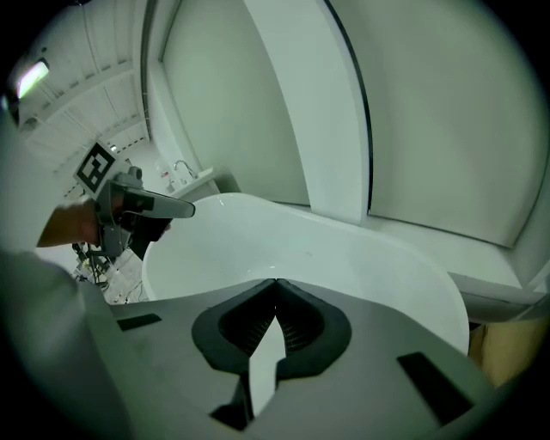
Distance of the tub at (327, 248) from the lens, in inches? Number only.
20.3
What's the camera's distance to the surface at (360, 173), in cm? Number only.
33.0
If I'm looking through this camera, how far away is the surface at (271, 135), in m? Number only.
0.630
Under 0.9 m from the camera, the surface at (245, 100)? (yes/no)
yes
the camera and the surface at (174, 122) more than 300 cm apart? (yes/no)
no
